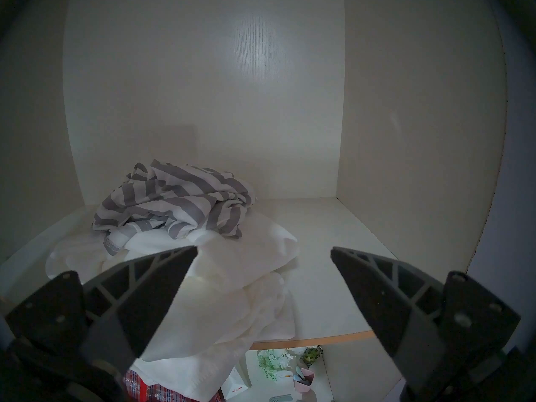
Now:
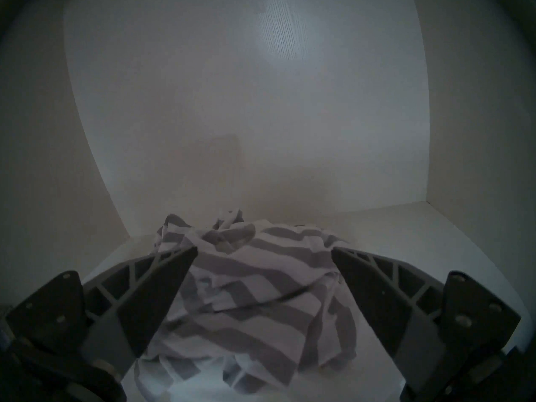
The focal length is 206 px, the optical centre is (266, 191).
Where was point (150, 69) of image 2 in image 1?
[133, 62]
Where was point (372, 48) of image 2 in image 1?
[304, 76]
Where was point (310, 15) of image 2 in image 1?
[263, 46]
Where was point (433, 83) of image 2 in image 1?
[346, 107]
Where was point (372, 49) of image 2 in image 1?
[303, 77]
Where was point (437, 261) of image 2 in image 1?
[330, 228]
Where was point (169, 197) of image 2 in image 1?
[128, 171]
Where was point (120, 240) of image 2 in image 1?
[76, 207]
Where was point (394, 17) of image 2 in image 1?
[325, 54]
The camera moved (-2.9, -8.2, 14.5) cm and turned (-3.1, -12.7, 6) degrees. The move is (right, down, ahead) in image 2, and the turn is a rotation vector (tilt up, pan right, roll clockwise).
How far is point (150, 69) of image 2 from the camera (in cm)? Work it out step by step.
Match in image 1: (133, 62)
Lens distortion: too large to triangulate
Depth ≈ 46.1 cm
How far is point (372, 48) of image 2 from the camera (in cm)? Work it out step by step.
Match in image 1: (304, 76)
Lens distortion: too large to triangulate
Depth ≈ 39.8 cm
